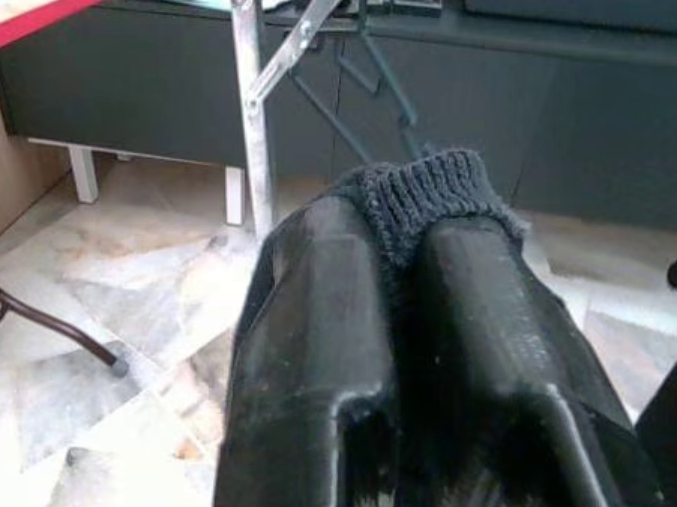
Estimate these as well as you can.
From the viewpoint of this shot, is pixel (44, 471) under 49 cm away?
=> no
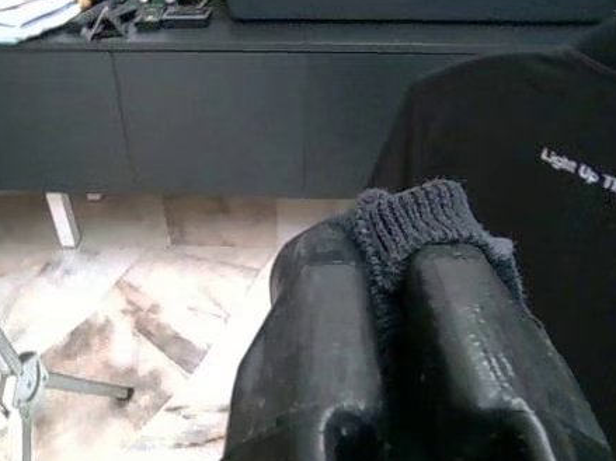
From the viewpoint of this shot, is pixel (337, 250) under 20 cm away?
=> yes
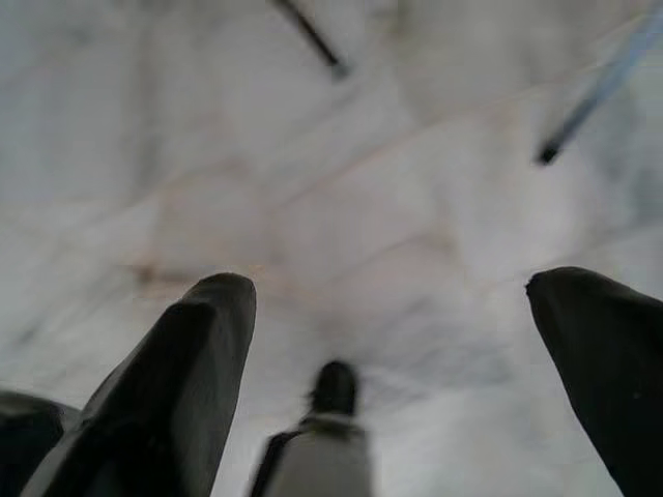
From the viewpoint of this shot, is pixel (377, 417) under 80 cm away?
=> yes
